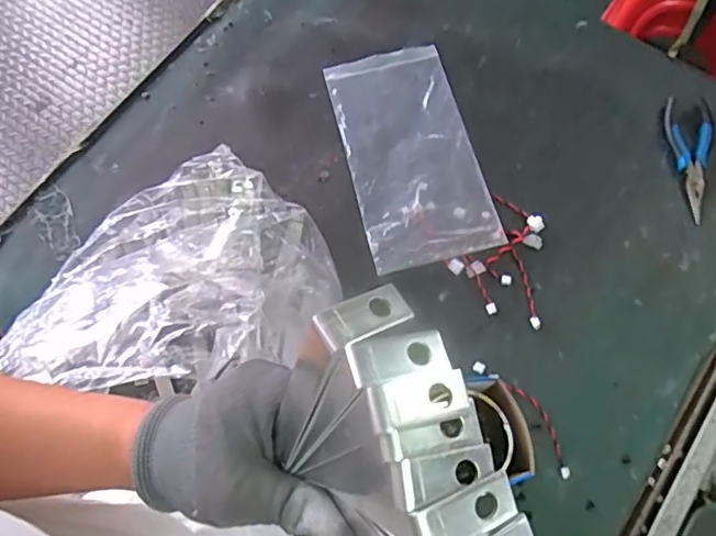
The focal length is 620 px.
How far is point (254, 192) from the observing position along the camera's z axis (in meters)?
0.710

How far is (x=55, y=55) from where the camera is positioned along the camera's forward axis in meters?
1.702

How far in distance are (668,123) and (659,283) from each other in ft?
0.676

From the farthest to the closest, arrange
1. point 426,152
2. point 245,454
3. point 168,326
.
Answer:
point 426,152, point 168,326, point 245,454

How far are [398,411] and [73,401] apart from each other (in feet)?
0.707

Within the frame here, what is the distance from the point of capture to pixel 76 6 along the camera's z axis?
1.758 meters

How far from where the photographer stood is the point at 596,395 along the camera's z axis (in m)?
0.651

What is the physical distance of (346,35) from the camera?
828 millimetres

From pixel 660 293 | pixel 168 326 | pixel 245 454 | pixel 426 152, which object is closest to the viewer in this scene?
pixel 245 454

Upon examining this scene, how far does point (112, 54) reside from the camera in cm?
171.3

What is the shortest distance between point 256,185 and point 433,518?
0.572 metres

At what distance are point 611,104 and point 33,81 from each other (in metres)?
1.541

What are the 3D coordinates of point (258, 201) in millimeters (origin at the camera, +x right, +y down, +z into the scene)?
(-112, -75, 698)

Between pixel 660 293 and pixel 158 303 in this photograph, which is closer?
pixel 158 303

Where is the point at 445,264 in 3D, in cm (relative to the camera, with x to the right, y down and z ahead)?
(9.8, -0.4, 69.4)

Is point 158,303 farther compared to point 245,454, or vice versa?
point 158,303

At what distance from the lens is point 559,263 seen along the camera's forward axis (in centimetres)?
70.2

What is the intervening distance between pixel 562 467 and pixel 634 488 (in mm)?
74

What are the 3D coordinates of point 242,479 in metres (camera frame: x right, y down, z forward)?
(-0.051, 0.094, 0.274)

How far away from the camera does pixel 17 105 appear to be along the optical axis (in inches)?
65.12

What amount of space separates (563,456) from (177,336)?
0.400 m

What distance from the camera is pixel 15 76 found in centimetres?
168.1
